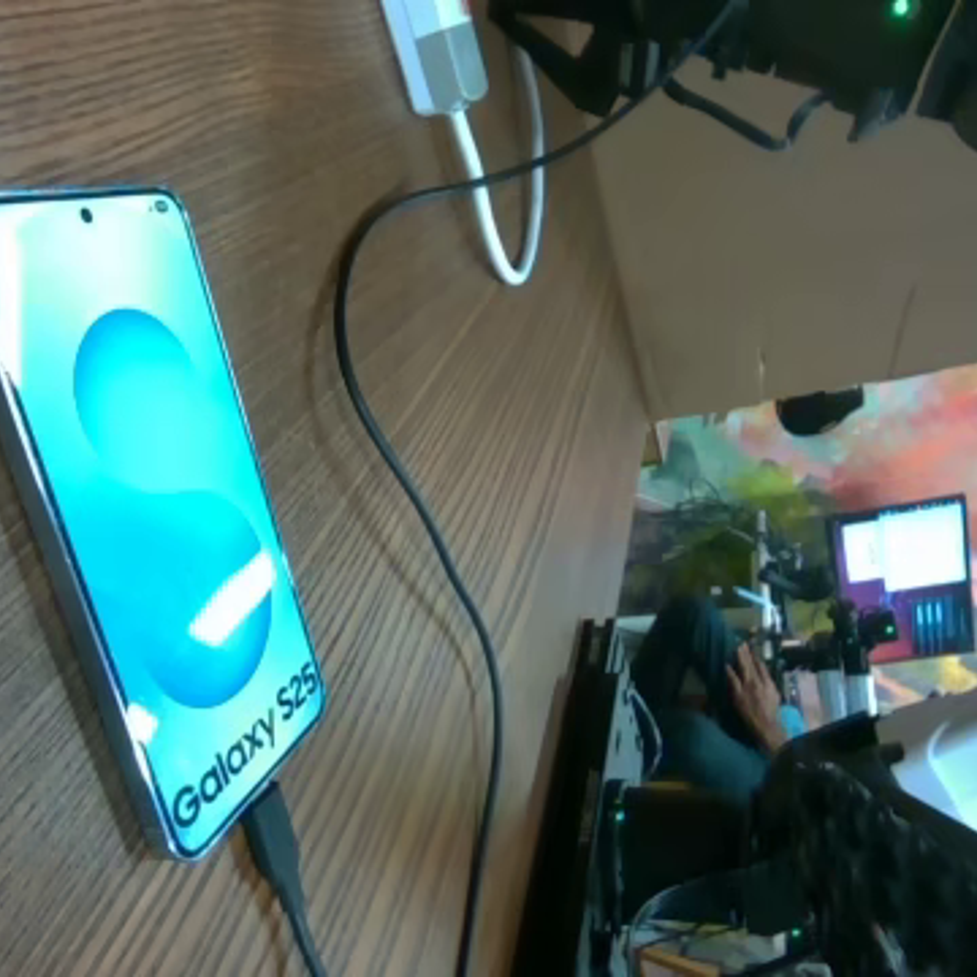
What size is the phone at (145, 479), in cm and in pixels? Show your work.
Actual span ≈ 14.4 cm
Opposite edges: (45, 190), (254, 795)
Span in the image = √((254 - 45)² + (795 - 190)²) = 640 px
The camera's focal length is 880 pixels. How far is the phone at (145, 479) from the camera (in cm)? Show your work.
Distance = focal length · actual span / span in the image = 880 · 14.4 / 640 = 19.8 cm
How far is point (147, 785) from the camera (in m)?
0.18
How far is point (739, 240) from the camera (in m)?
0.78
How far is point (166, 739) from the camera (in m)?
0.19
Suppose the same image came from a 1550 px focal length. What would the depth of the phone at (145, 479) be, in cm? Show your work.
Distance = focal length · actual span / span in the image = 1550 · 14.4 / 640 = 34.9 cm
